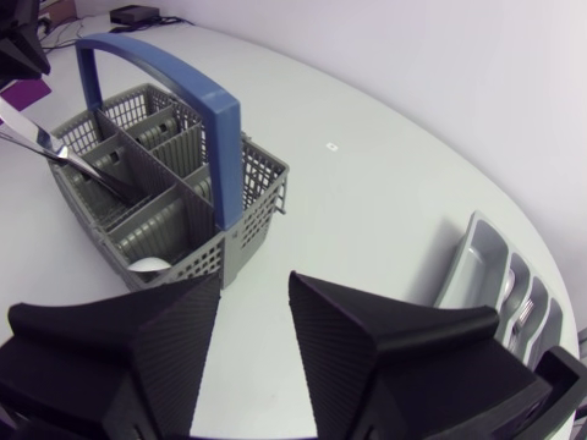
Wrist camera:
Q1. Give me the range from the camera to pixel (192, 59). In inches, please. Return JSON.
A1. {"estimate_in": 22.4}

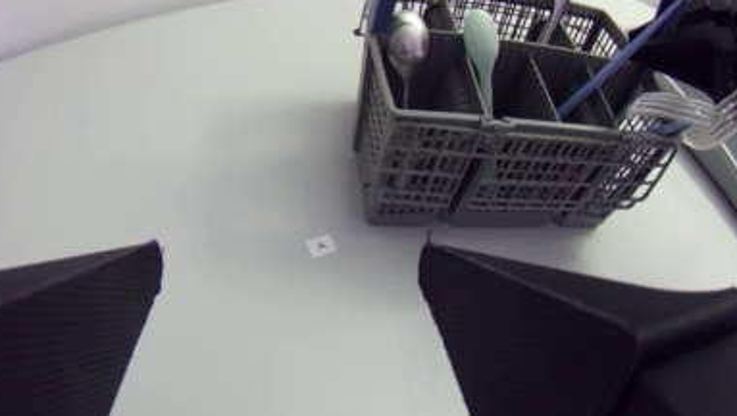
Q2. Give me the range from the camera to the basket at (503, 158). In inches, please. Return JSON.
A2. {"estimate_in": 10.3}

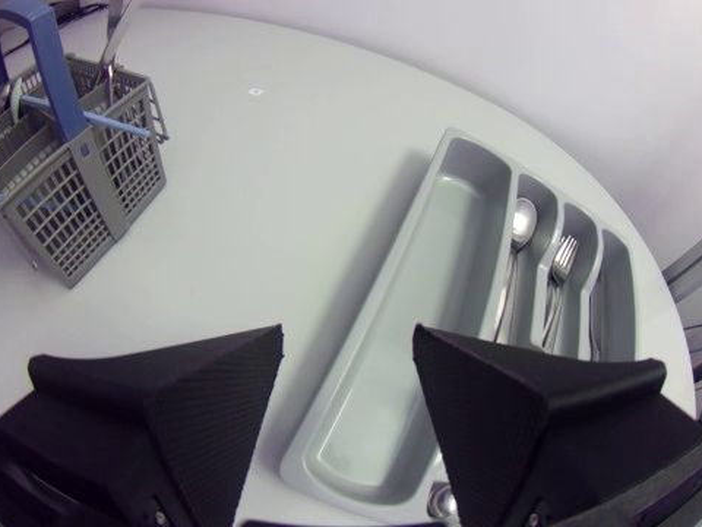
Q3. Give me the range from the camera to the basket at (75, 205). In inches, please. Return JSON.
A3. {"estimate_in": 7.0}

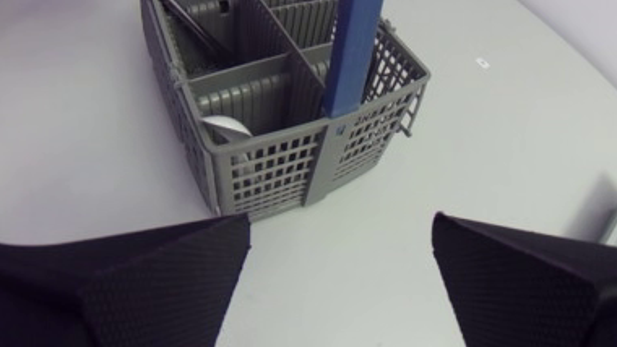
Q4. Give me the range from the camera to the basket at (273, 171). In inches, please. Return JSON.
A4. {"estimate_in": 8.5}

